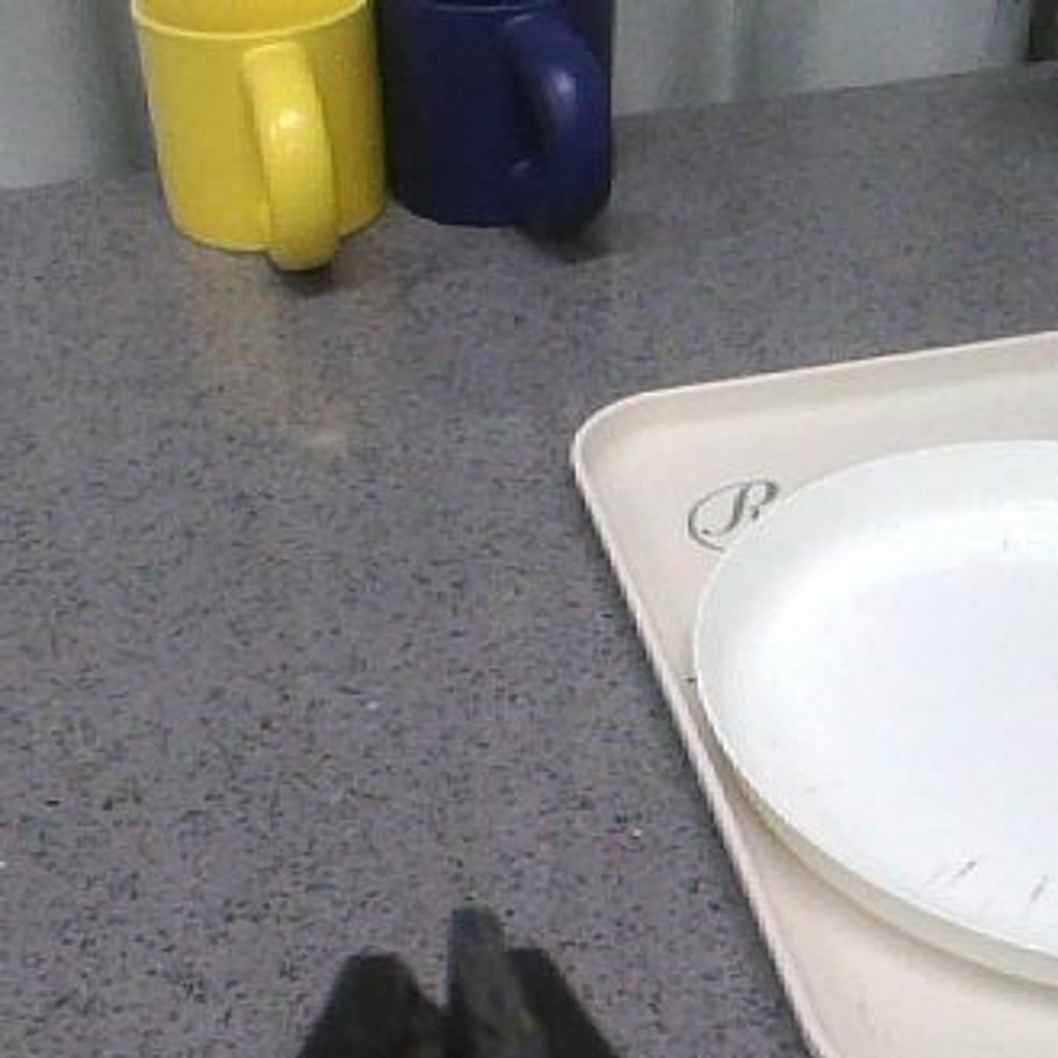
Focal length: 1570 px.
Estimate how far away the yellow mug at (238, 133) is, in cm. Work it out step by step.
Real span ≈ 8.2 cm
Edge pixels: (156, 138), (381, 126)
Span in the image = sqrt((381 - 156)^2 + (138 - 126)^2) = 225 px
Depth = focal length * real span / span in the image = 1570 * 8.2 / 225 = 57.2 cm
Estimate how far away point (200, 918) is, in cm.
35.2
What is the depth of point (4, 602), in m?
0.442
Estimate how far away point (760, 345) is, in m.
0.523
